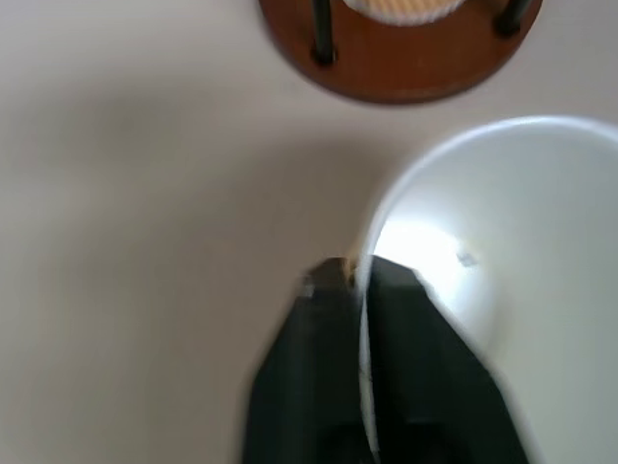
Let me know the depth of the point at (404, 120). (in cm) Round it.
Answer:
19 cm
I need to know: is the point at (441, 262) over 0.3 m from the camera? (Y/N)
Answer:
N
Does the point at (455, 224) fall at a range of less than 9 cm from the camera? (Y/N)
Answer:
N
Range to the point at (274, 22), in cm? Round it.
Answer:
20 cm
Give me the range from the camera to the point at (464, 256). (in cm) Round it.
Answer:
15 cm
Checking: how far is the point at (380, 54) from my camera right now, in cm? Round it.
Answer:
19 cm
